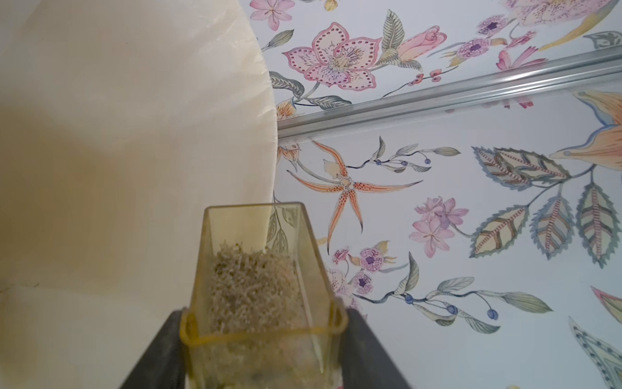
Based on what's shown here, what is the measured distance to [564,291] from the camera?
490 millimetres

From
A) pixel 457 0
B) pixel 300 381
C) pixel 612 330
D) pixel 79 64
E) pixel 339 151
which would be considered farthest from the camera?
pixel 339 151

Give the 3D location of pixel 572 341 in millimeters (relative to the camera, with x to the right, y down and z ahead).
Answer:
(326, 169, 474)

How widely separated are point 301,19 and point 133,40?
0.307m

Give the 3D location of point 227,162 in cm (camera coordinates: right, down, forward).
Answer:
(-7.0, -2.5, 24.2)

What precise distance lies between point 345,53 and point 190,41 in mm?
354

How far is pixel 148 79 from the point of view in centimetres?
20.6

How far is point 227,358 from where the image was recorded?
0.278 ft

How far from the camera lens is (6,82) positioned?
6.58 inches

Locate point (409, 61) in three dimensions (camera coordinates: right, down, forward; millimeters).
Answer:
(160, -210, 528)

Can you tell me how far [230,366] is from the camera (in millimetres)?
86

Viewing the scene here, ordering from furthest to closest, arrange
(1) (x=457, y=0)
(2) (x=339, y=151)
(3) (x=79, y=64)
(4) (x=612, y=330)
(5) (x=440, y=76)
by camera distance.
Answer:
(2) (x=339, y=151) → (5) (x=440, y=76) → (4) (x=612, y=330) → (1) (x=457, y=0) → (3) (x=79, y=64)

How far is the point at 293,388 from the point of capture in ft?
0.311

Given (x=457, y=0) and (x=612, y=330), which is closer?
(x=457, y=0)

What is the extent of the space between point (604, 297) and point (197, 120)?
0.550 metres

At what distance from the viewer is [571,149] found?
53.4 cm

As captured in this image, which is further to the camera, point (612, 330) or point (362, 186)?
point (362, 186)

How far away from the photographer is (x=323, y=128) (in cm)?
67.5

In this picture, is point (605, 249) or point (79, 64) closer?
point (79, 64)

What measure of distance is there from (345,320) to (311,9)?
431 mm

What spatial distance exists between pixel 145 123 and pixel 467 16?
45.8 centimetres

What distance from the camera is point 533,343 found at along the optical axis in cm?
48.5

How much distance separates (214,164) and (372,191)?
0.421 meters
